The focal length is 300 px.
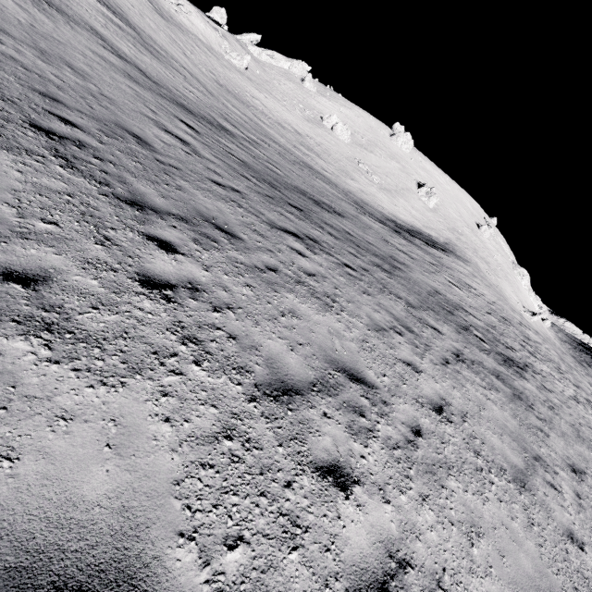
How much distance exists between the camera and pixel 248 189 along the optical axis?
34.0ft

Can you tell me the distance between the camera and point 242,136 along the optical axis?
64.0 ft

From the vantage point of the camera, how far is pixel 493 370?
35.2 ft

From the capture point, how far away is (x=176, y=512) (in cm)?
230

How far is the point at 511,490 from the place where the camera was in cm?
551

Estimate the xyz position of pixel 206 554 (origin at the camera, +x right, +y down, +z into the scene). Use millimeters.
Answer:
(-674, 1952, 2234)

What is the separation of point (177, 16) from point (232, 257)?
57984 mm

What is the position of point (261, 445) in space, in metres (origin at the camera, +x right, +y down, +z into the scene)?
(-0.37, 1.59, 3.15)

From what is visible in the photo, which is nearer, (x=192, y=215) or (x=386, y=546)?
(x=386, y=546)

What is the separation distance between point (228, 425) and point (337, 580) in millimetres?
1662

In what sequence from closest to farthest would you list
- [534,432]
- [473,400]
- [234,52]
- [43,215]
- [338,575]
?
[338,575]
[43,215]
[473,400]
[534,432]
[234,52]

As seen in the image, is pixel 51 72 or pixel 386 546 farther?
pixel 51 72

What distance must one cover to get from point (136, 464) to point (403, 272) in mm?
14179

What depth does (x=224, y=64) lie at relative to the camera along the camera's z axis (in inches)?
1804

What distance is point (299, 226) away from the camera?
1041cm

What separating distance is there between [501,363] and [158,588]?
14.0 meters

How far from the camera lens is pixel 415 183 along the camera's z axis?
229 feet

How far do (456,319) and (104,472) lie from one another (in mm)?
14149

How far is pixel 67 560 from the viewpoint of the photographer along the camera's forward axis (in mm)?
1810

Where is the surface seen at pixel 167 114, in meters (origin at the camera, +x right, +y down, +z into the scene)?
(-5.24, -7.43, 12.10)

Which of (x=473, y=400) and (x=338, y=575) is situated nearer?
(x=338, y=575)

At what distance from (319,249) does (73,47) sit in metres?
12.0

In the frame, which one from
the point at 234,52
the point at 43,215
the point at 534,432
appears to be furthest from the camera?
the point at 234,52
